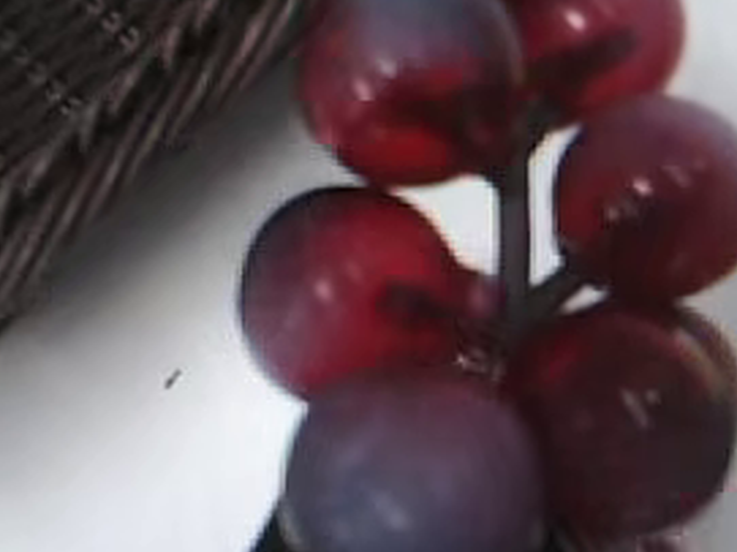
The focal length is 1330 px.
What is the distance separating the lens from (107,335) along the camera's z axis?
1.076ft

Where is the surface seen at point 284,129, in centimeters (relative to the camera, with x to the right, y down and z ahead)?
(-2.1, -3.6, 32.4)

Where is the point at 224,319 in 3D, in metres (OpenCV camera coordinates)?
(-0.035, 0.011, 0.325)

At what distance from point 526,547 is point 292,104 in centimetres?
23.3

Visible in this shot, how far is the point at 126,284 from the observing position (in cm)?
32.8

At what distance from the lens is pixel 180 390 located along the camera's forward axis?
32.6 centimetres

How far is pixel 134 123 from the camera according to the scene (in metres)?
0.228

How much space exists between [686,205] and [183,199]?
0.726 feet

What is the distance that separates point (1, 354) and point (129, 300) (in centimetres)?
3.4

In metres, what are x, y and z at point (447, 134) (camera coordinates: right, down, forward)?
(0.007, -0.013, 0.119)

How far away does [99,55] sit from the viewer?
12.77 inches

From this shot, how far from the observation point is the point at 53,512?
0.329m

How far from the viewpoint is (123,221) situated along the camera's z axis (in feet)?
1.076

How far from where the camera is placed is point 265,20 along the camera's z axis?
0.722 ft

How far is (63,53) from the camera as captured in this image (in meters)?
0.325
